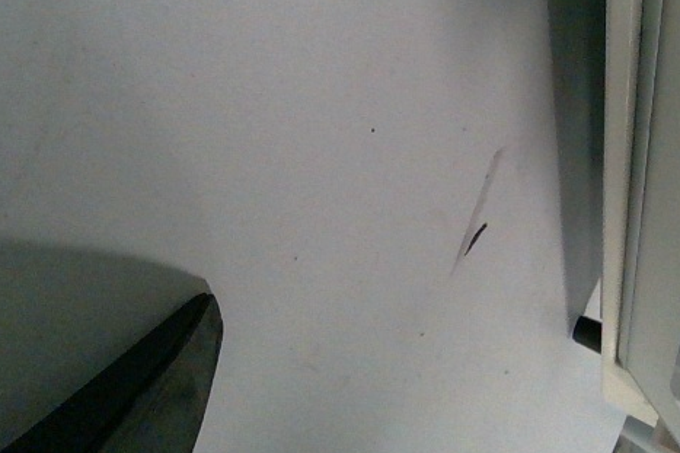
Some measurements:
Question: Determine the lateral and vertical displacement of the end effector required to align it with the oven at 676,111 in the gripper's frame. [centimetres]
Answer: right by 7.3 cm, up by 0.3 cm

Question: How far must you still advance to be level with the oven at 676,111? [centimetres]
Answer: approx. 7.5 cm

